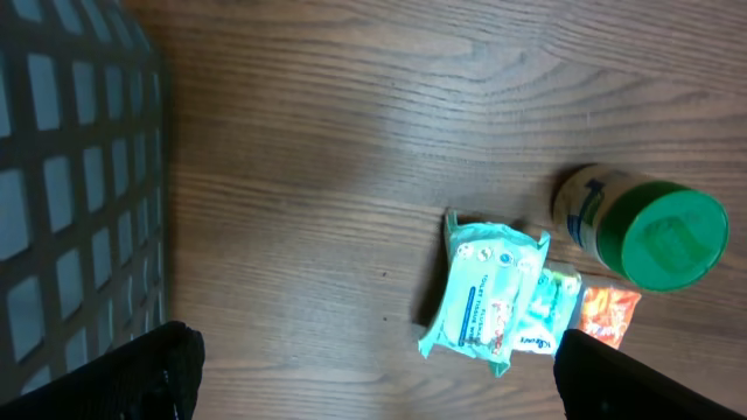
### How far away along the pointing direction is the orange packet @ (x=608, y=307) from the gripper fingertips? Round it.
0.17 meters

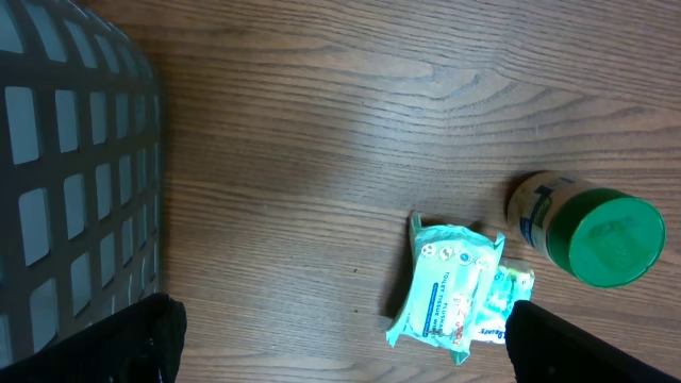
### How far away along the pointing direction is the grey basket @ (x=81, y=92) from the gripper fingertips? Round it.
0.07 meters

